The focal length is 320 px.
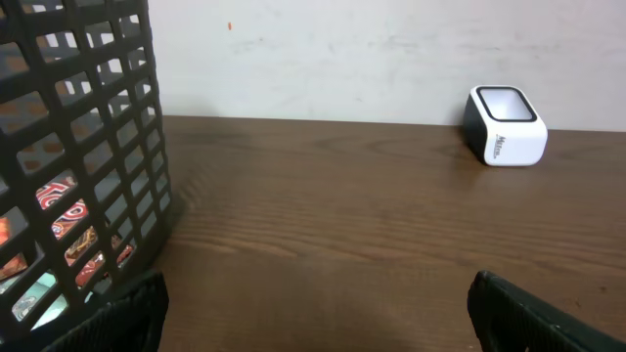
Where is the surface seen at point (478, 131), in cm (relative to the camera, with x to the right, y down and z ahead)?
(24.8, -6.8, 47.7)

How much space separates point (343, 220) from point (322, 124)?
0.268 metres

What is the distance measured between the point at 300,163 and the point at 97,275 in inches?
11.78

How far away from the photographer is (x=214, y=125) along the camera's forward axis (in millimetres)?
592

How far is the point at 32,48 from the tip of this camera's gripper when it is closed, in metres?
0.172

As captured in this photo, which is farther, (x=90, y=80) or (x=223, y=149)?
(x=223, y=149)

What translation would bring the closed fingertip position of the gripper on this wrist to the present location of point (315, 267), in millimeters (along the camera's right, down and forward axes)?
(2, 56, 217)

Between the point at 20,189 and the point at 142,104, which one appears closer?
the point at 20,189

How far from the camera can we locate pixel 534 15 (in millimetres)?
488

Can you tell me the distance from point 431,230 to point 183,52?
1.674ft

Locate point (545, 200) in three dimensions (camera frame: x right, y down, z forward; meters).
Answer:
(0.291, 0.031, 0.397)

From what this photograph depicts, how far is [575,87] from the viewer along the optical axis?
539 mm

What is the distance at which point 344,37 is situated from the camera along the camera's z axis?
0.531 meters

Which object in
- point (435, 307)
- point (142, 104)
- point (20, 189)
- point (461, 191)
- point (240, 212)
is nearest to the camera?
point (20, 189)

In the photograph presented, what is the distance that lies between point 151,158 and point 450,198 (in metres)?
0.342

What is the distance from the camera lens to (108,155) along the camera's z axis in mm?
226

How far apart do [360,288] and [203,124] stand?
1.454ft

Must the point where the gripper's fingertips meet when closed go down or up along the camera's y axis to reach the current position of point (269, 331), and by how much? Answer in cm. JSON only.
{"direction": "down", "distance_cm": 9.2}

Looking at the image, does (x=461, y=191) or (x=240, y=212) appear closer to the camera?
(x=240, y=212)

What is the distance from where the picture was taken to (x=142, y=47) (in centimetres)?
25.5

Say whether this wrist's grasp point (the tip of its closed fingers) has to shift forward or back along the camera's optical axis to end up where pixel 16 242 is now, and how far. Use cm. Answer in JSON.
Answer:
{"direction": "forward", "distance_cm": 5.7}

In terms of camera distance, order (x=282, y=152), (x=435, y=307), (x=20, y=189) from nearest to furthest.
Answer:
(x=20, y=189)
(x=435, y=307)
(x=282, y=152)

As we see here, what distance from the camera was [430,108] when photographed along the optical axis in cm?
58.1

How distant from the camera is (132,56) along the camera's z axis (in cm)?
24.5

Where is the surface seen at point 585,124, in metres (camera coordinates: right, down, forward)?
(0.493, -0.094, 0.572)

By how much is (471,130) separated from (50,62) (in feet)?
1.703

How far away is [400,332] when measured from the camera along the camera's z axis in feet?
0.837
